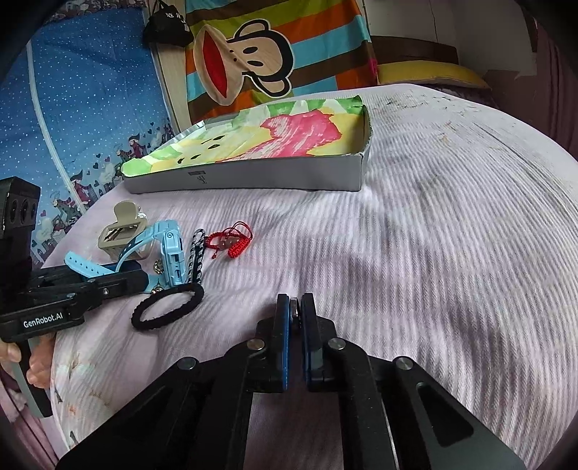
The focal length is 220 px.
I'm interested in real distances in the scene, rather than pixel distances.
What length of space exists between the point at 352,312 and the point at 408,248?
0.049m

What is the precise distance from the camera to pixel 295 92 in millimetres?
1197

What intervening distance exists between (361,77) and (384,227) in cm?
136.1

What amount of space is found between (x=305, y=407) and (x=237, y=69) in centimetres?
156.6

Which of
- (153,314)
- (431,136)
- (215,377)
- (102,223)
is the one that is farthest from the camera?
(102,223)

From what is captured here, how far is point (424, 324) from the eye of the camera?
0.088 metres

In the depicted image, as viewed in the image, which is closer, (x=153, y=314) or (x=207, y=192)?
(x=153, y=314)

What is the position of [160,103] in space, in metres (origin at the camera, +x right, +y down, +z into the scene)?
(-0.726, -0.783, 0.896)

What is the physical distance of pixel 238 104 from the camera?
111.9cm

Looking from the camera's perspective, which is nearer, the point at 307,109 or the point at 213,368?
the point at 213,368

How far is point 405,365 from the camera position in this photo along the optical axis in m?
0.063

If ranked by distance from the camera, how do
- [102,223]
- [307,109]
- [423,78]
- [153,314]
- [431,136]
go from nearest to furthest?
[153,314], [431,136], [102,223], [307,109], [423,78]

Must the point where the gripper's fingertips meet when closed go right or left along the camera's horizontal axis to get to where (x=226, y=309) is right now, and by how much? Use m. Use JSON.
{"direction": "left", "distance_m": 0.036}

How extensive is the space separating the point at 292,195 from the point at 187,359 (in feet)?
0.509

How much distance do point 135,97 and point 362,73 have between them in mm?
1264

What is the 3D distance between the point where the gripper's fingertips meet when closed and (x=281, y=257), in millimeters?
33

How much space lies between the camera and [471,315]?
75 mm

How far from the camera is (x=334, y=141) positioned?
26.9cm

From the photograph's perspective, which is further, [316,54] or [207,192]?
[316,54]

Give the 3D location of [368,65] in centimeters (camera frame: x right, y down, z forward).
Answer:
(45.2, -103.7, 91.8)

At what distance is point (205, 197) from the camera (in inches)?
8.83

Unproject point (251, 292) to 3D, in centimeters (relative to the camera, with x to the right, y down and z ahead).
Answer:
(-2.3, 2.9, 12.8)

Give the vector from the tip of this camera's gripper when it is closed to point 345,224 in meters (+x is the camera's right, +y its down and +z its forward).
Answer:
(0.036, -0.049, 0.017)

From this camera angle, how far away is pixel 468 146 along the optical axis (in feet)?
0.530

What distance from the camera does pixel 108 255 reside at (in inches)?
7.19

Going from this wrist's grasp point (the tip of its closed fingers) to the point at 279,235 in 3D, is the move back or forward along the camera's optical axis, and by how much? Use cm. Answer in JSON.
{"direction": "forward", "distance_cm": 2.6}

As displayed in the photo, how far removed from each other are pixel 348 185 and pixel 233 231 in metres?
0.105
